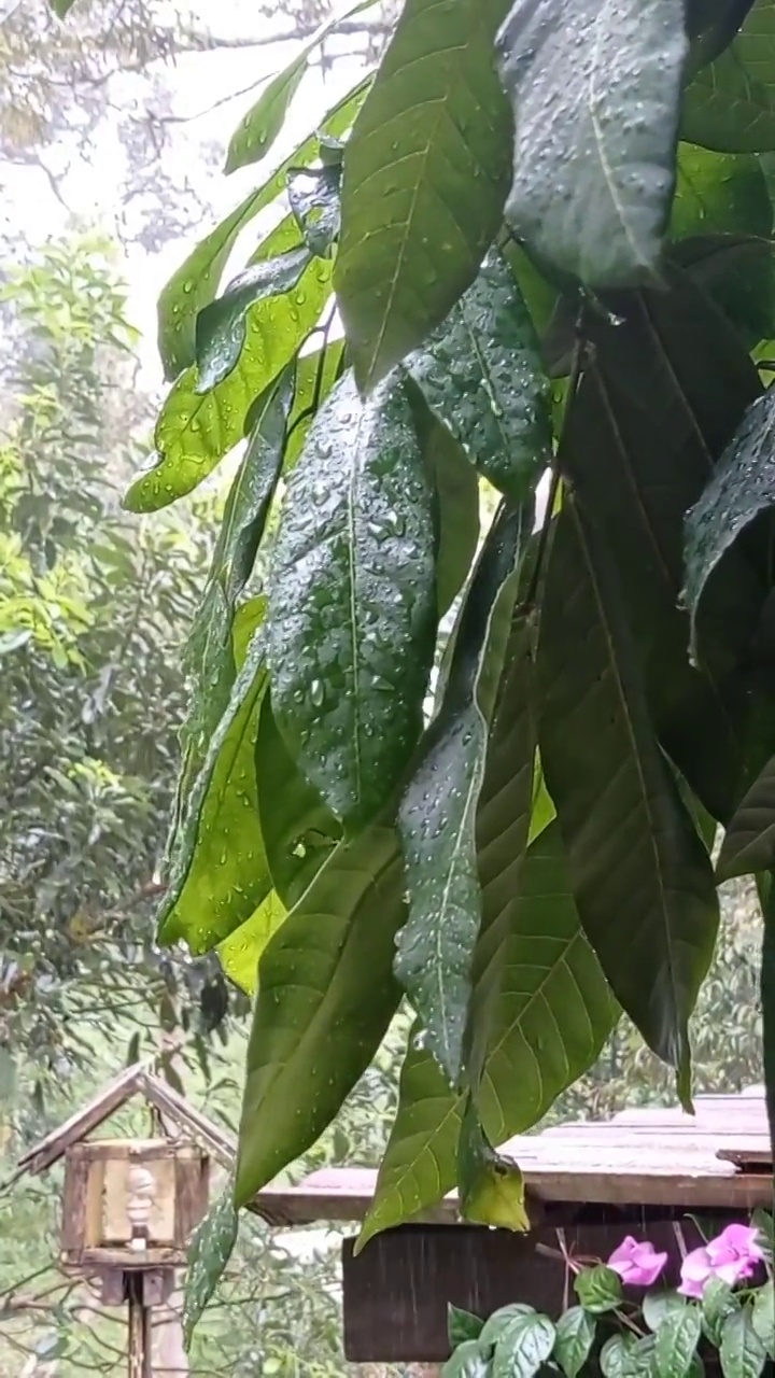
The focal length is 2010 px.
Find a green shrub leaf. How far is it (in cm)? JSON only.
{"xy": [361, 605], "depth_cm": 96.9}
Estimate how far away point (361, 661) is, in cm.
96.1
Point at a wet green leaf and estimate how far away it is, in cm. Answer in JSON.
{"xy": [621, 798], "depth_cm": 106.5}
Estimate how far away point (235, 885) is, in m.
1.127
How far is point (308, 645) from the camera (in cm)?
96.7
